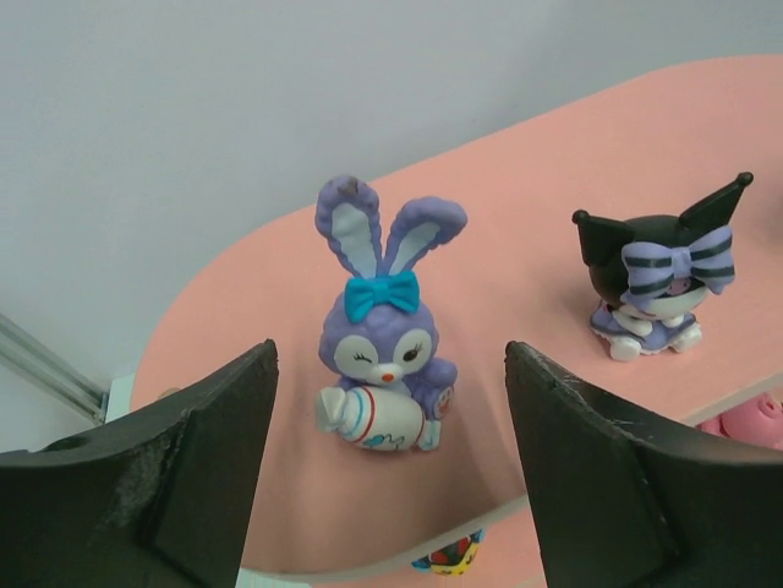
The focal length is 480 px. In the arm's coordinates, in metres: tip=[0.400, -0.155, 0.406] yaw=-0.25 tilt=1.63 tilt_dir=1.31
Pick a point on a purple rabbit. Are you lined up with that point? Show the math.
Purple rabbit: at (387, 403)
Spot straight below the gripper: (389, 354)
Offset right in the picture ≈ -0.001 m
Offset up in the picture ≈ -0.016 m
Picture right, in the arm's axes = (cos(yaw), sin(yaw)) = (cos(-0.25), sin(-0.25)) = (0.969, -0.247)
Picture up, in the arm's axes = (-sin(yaw), cos(yaw)) = (0.247, 0.969)
Move = offset right × picture right + offset up × picture up = -0.001 × (0.969, -0.247) + (-0.016) × (0.247, 0.969) = (-0.005, -0.015) m
Goal = tip + move = (0.400, -0.155) + (-0.005, -0.015) = (0.395, -0.170) m
Length of the move = √((-0.005)² + (-0.015)²) = 0.016 m
Lined up (within 0.02 m)? 0.016 < 0.02, so yes
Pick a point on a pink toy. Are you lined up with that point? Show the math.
Pink toy: at (754, 423)
Spot straight below the gripper: (389, 354)
Offset right in the picture ≈ 0.180 m
Offset up in the picture ≈ 0.045 m, ignoring height (the point only appears below the landing spot because of the viewpoint)
Picture right, in the arm's axes = (cos(yaw), sin(yaw)) = (cos(-0.25), sin(-0.25)) = (0.969, -0.247)
Picture up, in the arm's axes = (-sin(yaw), cos(yaw)) = (0.247, 0.969)
Move = offset right × picture right + offset up × picture up = 0.180 × (0.969, -0.247) + 0.045 × (0.247, 0.969) = (0.186, -0.001) m
Goal = tip + move = (0.400, -0.155) + (0.186, -0.001) = (0.586, -0.156) m
Length of the move = √(0.186² + (-0.001)²) = 0.186 m
Lined up (within 0.02 m)? 0.186 ≥ 0.02, so no
